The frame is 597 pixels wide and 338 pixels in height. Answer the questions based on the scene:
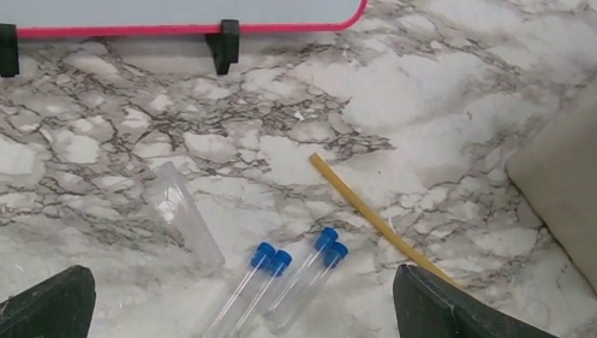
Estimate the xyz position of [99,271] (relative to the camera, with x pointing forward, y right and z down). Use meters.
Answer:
(0.320, -0.127, 0.065)

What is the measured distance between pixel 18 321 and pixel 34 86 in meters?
0.29

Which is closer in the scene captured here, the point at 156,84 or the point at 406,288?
the point at 406,288

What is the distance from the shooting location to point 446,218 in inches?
17.91

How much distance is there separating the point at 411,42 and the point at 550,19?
22.3 centimetres

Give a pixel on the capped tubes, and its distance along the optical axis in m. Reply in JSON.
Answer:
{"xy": [304, 278], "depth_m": 0.375}

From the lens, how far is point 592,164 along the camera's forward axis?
42.3 cm

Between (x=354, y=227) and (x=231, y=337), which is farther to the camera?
(x=354, y=227)

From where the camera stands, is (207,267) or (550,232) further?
(550,232)

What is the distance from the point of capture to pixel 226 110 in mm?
404

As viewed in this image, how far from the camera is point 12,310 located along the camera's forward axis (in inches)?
3.94

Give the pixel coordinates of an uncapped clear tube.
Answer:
[187,215]

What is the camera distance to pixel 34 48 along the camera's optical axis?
0.36 meters

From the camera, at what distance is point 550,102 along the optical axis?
0.58 m

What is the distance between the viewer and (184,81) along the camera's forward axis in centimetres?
39.9

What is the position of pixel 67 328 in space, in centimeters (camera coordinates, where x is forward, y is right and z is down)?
(12.1, -5.6, 3.9)

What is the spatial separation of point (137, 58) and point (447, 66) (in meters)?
0.30

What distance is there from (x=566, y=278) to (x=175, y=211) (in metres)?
0.37

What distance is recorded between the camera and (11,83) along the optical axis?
343 mm
